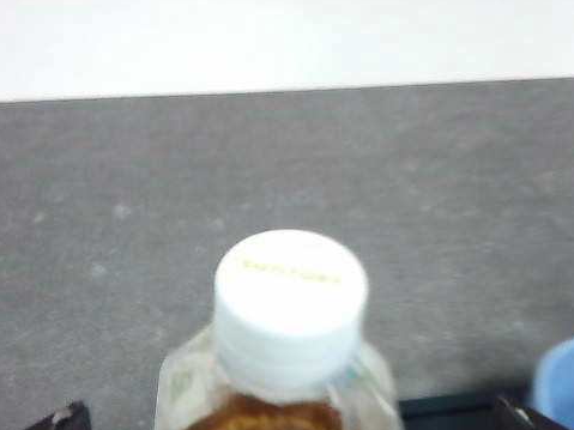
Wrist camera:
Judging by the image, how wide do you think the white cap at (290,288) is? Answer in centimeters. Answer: Roughly 2.8 centimeters.
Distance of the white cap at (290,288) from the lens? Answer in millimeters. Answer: The white cap at (290,288) sits about 102 millimeters away.
